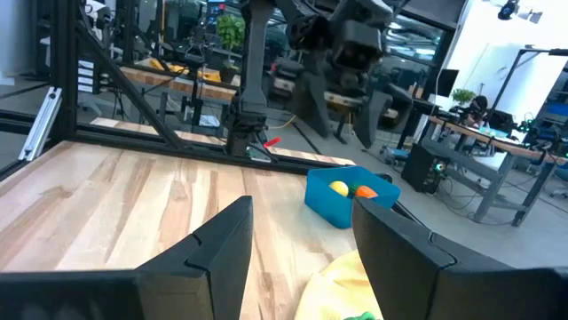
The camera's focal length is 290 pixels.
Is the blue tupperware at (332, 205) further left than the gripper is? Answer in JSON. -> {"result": false}
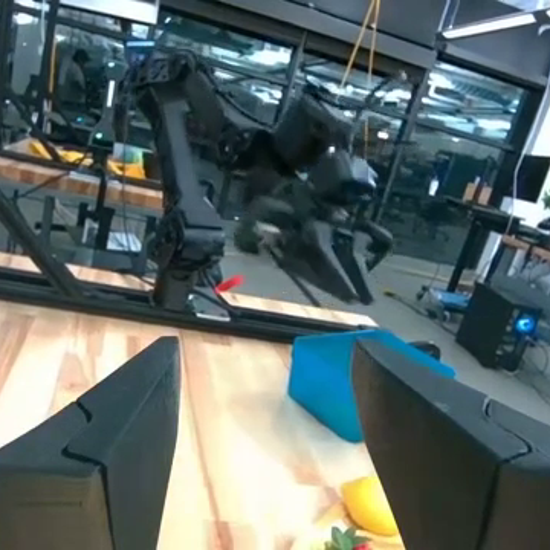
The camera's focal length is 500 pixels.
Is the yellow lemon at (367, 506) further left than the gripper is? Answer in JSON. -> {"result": false}
